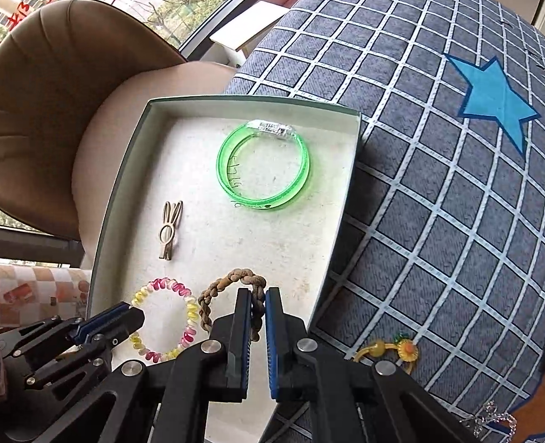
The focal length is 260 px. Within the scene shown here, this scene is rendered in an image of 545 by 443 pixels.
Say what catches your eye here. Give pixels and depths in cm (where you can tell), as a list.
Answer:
- brown braided rope bracelet [220, 285]
- yellow hair tie [382, 346]
- beige rabbit hair clip [170, 229]: 22.3 cm
- tan chair [53, 106]: 40.8 cm
- pink-yellow-white beaded coil bracelet [175, 293]
- green bangle [262, 164]

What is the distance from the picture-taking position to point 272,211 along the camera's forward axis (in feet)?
0.667

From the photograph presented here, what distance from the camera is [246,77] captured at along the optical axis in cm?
23.7

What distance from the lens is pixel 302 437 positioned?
165 millimetres

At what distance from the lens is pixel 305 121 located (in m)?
0.201

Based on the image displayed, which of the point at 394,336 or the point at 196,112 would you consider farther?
the point at 196,112

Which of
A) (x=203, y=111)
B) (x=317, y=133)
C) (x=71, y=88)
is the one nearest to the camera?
(x=317, y=133)

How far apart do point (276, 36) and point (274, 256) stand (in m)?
0.243

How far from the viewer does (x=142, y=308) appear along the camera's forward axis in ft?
0.728

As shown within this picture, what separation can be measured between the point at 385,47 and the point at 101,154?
22.39 inches

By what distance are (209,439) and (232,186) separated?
227mm

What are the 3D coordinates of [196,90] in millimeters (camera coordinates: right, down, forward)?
(-138, -245, 416)

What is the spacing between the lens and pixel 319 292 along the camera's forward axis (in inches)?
6.02

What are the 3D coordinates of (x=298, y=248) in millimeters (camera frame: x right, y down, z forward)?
(20, 20, 194)

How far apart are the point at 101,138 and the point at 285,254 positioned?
54.9cm

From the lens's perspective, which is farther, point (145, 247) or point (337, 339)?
point (145, 247)

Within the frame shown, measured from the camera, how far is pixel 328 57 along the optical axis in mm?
219

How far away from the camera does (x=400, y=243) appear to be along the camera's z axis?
17.7cm
